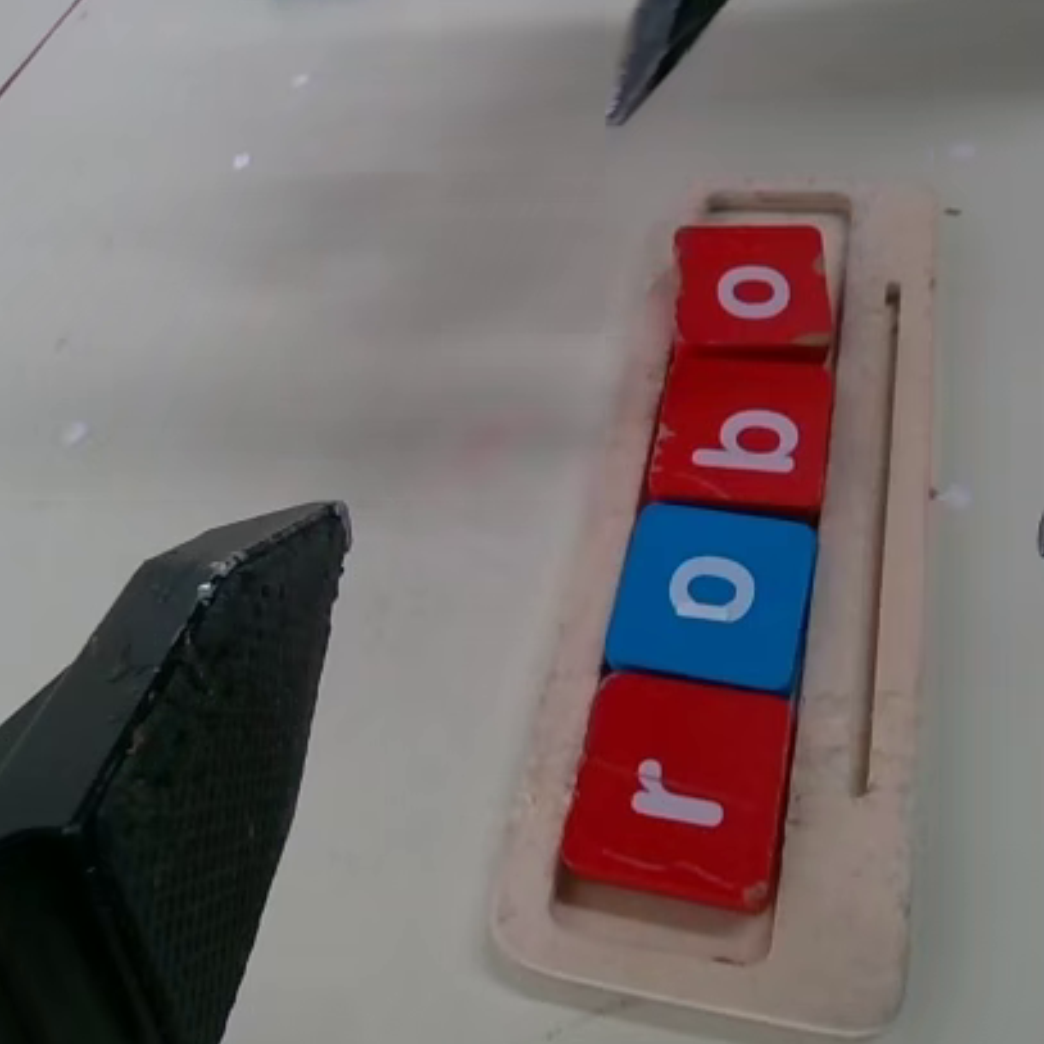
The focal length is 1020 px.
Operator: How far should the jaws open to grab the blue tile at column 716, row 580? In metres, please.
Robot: Around 0.031 meters across.
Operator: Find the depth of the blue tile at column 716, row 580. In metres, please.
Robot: 0.170 meters or so.
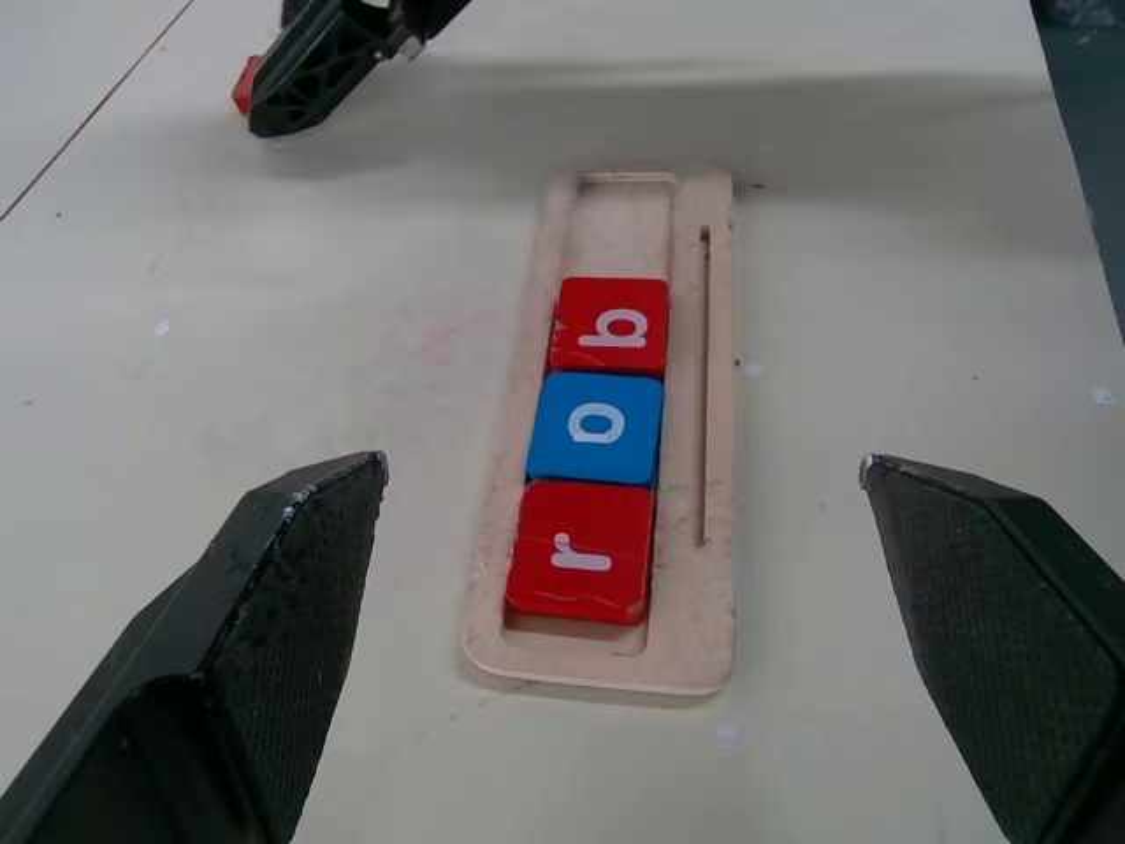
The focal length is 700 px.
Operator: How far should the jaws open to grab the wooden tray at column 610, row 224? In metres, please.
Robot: Around 0.060 meters across.
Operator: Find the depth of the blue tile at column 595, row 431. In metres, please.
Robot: 0.172 meters or so.
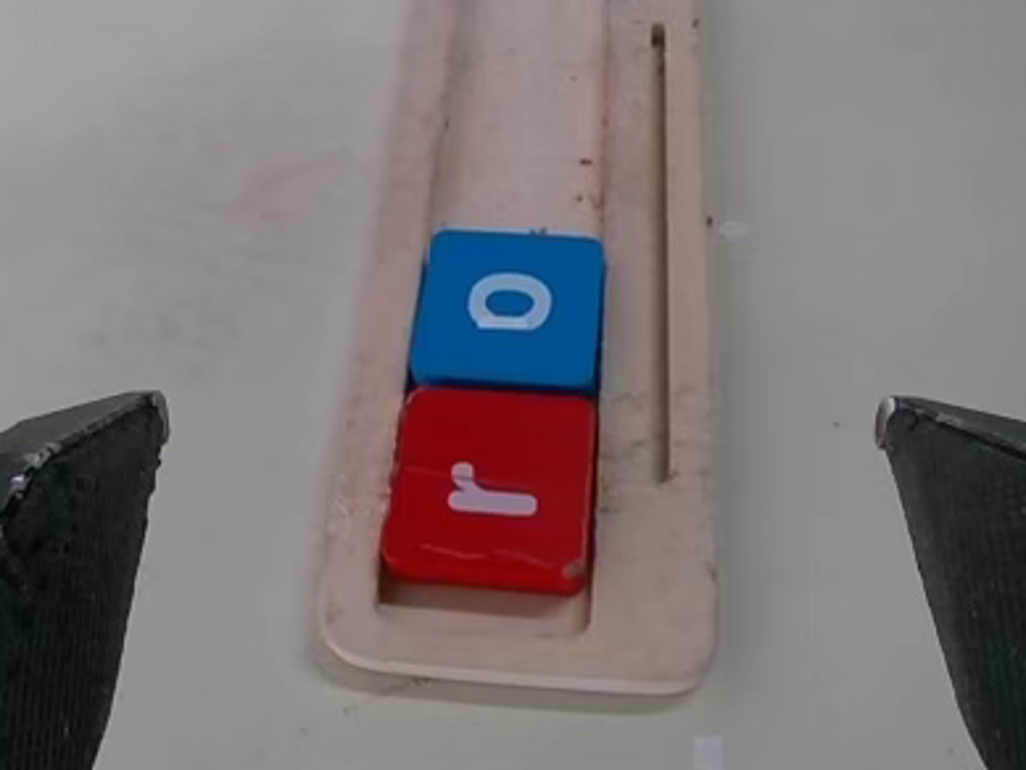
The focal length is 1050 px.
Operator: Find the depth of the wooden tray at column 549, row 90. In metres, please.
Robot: 0.211 meters or so.
